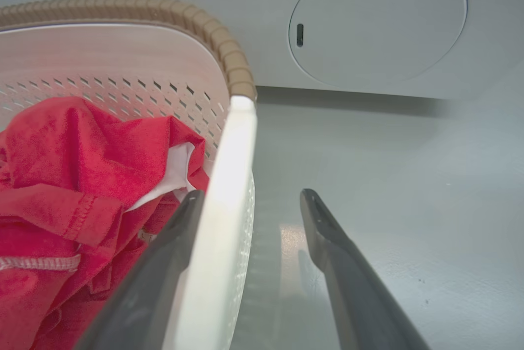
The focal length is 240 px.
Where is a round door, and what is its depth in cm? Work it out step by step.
Location: (378, 38)
Endpoints: (288, 41), (455, 41)
Apparent span = 455 - 288 = 167 px
Physical span ≈ 12.0 cm
Depth = focal length * physical span / apparent span = 240 * 12.0 / 167 = 17.2 cm
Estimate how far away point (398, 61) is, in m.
0.190
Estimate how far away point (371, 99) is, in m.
0.255
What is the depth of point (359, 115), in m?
0.253
